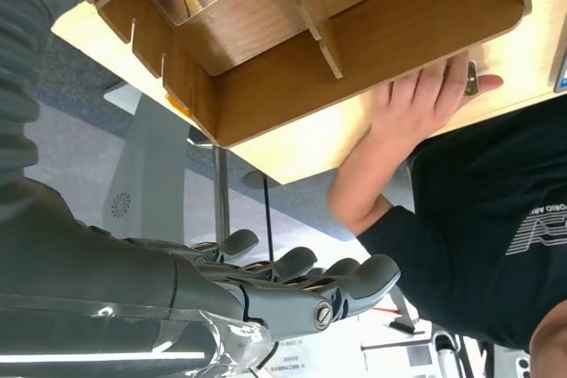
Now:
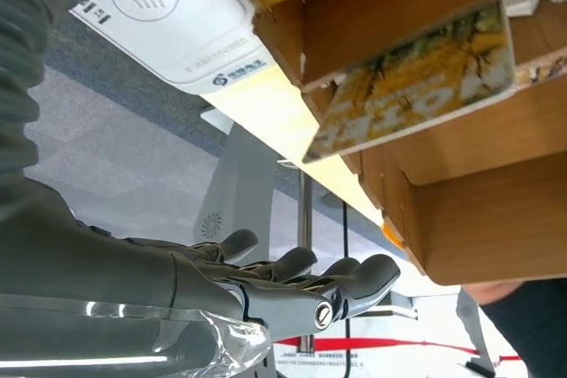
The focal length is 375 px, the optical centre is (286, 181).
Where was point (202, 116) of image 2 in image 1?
[106, 97]
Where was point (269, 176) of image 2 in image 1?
[182, 156]
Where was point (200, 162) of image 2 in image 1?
[110, 148]
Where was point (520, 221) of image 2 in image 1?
[276, 87]
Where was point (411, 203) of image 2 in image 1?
[206, 89]
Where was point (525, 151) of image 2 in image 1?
[279, 34]
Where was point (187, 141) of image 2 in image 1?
[93, 125]
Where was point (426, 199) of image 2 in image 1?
[220, 86]
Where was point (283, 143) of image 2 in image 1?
[127, 70]
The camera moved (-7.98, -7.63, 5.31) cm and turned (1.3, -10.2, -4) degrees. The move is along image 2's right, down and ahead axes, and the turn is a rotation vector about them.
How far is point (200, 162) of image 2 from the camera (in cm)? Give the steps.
Same point in image 1: (110, 148)
Lens distortion: small
Corrected for the turn = (110, 148) rotated by (-1.3, 10.2, 4) degrees = (188, 149)
Parallax in y = 149 − 162 = -13 px
Pixels from centre = 149 − 181 = -32 px
Depth = (focal length × move down − pixels from centre × move ahead) / parallax = (375 × (-7.63) − (-32) × 5.31) / (-13) = (-2861.25 − (-169.92)) / (-13) = -2691.33 / (-13) = 207.0 cm
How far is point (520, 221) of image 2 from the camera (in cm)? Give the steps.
Same point in image 1: (276, 87)
Lens distortion: small
Corrected for the turn = (276, 87) rotated by (-1.3, 10.2, 4) degrees = (349, 97)
Parallax in x = 349 − 520 = -171 px
Pixels from centre = 349 − 286 = 63 px
Depth = (focal length × move right − pixels from centre × move ahead) / parallax = (375 × (-7.98) − 63 × 5.31) / (-171) = (-2992.5 − 334.53) / (-171) = -3327.03 / (-171) = 19.5 cm
